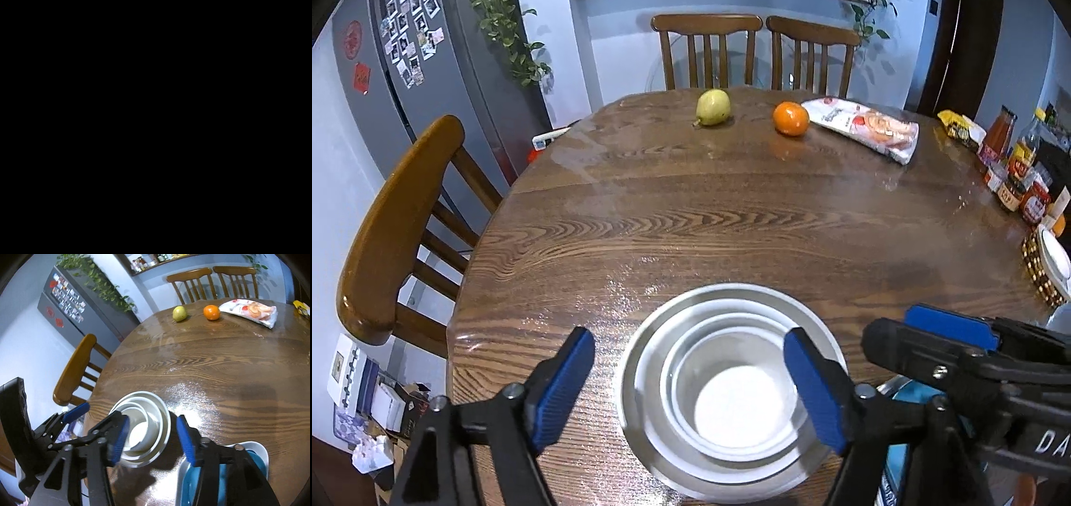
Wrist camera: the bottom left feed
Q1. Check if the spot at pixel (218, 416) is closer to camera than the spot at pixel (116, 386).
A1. Yes.

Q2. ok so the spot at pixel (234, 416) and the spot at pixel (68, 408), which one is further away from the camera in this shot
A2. spot at pixel (68, 408)

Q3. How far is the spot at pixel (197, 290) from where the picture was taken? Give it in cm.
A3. 81.6

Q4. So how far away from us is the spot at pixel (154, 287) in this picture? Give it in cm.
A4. 102.7

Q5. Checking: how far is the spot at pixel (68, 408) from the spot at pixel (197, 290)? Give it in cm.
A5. 199.3

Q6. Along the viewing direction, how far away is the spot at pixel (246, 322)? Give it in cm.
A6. 25.8

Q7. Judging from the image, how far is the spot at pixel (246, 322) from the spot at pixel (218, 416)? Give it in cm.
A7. 32.8

